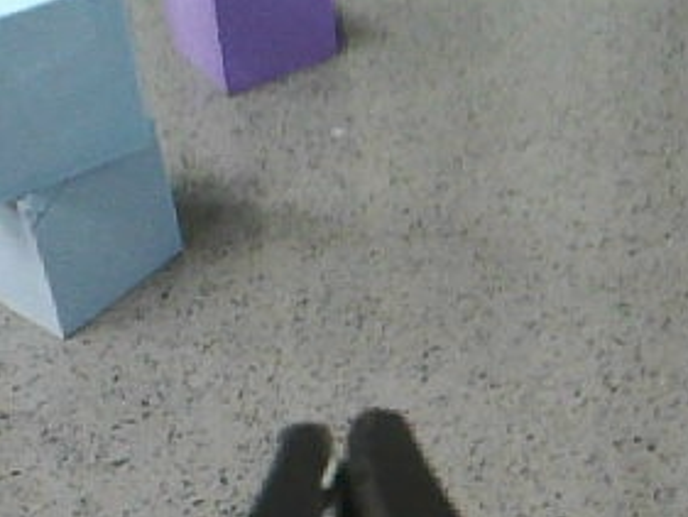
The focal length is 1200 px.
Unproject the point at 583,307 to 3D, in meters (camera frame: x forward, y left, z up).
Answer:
(0.422, -0.084, -0.017)

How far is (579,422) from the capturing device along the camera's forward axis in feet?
1.253

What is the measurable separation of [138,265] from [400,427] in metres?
0.341

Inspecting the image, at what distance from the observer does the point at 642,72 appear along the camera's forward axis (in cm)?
53.8

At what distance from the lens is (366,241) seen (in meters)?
0.459

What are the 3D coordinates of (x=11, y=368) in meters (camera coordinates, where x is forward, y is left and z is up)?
(0.418, 0.114, -0.038)

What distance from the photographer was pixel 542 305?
16.72 inches

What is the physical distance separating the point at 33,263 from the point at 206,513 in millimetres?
107

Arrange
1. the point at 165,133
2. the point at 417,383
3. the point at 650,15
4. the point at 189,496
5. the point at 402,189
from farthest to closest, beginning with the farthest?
1. the point at 650,15
2. the point at 165,133
3. the point at 402,189
4. the point at 417,383
5. the point at 189,496

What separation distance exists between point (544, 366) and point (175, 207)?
0.147 m

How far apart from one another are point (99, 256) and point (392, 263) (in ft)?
0.351

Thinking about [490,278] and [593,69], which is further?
[593,69]

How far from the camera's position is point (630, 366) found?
0.399 m

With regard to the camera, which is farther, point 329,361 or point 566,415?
point 329,361

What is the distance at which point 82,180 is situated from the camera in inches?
16.03

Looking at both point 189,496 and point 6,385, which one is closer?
point 189,496

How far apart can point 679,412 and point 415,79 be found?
0.221 m

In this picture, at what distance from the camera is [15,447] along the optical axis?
0.390m

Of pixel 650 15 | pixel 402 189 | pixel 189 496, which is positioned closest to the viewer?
pixel 189 496

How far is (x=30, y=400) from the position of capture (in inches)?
15.97

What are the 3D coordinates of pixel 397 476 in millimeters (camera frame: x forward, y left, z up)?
(103, -5, -18)

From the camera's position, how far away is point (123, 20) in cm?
38.0
